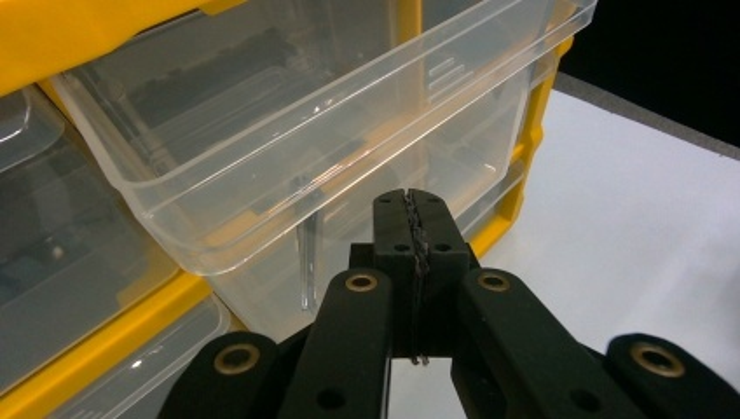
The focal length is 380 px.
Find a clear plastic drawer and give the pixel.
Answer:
[288, 149]

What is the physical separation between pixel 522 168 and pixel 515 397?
0.943 feet

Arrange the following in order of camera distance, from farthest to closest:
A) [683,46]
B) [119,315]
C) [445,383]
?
[683,46], [445,383], [119,315]

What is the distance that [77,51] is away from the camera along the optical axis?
3.03 inches

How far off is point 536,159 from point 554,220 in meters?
0.09

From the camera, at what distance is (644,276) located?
0.35 m

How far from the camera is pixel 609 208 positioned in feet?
1.31

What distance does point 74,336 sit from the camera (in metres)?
0.13

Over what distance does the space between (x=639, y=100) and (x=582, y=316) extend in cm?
142.8

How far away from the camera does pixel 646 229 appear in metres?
0.38

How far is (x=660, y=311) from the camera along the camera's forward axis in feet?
1.08

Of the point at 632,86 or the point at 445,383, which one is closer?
the point at 445,383

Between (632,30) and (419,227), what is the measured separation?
5.289 ft

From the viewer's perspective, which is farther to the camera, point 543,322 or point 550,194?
point 550,194

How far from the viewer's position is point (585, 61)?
1.47 m

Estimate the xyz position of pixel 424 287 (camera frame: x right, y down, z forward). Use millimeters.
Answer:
(12, 17, 83)

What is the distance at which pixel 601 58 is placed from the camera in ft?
4.66

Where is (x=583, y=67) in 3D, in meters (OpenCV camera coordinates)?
(0.842, -0.563, 1.483)
